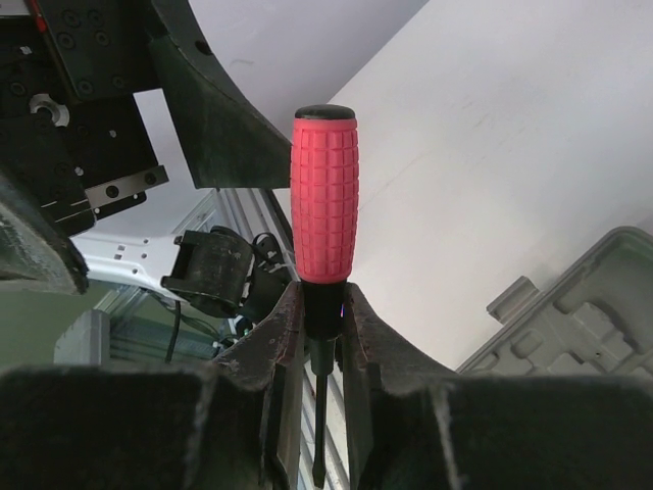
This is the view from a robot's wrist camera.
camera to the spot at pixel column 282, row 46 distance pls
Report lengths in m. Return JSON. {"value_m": 0.623}
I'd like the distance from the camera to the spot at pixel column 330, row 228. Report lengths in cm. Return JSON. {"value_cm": 12.2}
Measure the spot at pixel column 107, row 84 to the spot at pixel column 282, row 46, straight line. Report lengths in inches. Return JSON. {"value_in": 20.1}
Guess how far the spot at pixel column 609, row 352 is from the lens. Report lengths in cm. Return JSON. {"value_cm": 28.0}
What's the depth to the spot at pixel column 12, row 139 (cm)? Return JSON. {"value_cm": 14.8}
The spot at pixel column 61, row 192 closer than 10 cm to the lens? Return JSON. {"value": false}
